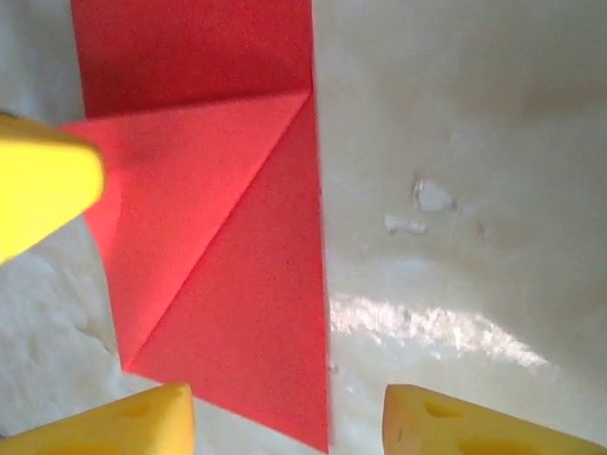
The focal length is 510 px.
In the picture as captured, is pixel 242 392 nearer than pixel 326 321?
No

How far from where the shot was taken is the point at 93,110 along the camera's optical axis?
18.1cm

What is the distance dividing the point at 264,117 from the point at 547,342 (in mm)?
87

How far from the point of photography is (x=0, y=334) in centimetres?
26.9

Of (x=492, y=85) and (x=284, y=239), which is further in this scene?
(x=284, y=239)

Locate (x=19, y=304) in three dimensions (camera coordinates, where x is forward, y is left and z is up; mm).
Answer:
(248, 142, -39)

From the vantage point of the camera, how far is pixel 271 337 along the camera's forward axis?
15.3 cm

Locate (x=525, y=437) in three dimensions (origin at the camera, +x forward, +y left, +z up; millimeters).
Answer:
(72, -31, -29)

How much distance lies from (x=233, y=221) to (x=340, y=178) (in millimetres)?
40

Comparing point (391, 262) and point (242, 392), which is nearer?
point (391, 262)

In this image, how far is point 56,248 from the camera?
216 millimetres

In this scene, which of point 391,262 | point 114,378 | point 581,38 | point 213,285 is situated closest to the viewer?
point 581,38

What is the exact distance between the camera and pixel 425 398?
84 mm

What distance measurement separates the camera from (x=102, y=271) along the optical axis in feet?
0.652

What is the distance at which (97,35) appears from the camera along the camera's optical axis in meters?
0.171

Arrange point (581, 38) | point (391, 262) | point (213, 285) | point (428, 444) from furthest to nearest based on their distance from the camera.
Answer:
point (213, 285)
point (391, 262)
point (581, 38)
point (428, 444)

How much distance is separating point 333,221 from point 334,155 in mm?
17

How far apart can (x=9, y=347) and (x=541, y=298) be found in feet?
0.872

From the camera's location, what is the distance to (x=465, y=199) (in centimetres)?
11.1

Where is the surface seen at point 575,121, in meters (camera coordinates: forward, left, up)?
(0.096, -0.051, 0.020)

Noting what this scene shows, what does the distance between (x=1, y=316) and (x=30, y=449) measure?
9.18 inches

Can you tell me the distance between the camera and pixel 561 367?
107mm

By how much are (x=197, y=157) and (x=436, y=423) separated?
0.108 m
